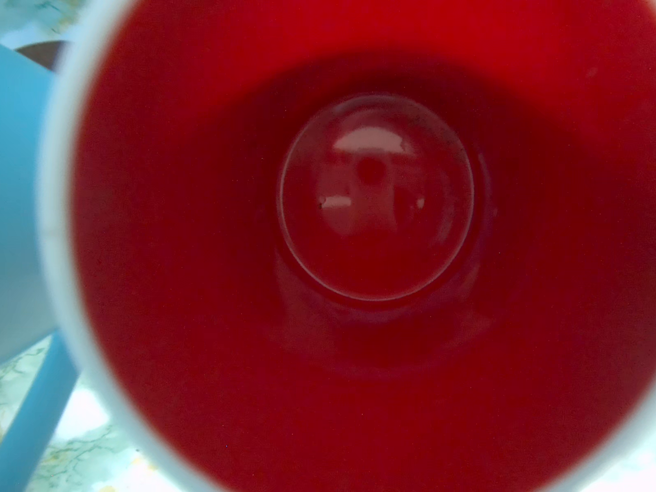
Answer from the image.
> Estimate how far from the lens the spot at pixel (x=390, y=411) is.
1: 3 centimetres
2: 1 centimetre
3: 6 centimetres
4: 2 centimetres
3
> How far is the spot at pixel (x=327, y=404) from me, looking through this camera?
1: 4 centimetres
2: 6 centimetres
2
> I need to know if the spot at pixel (x=77, y=443) is closer than 24 centimetres to the camera.
1: No
2: Yes
2
> the depth at the spot at pixel (x=35, y=38)?
1: 11 centimetres
2: 22 centimetres
1
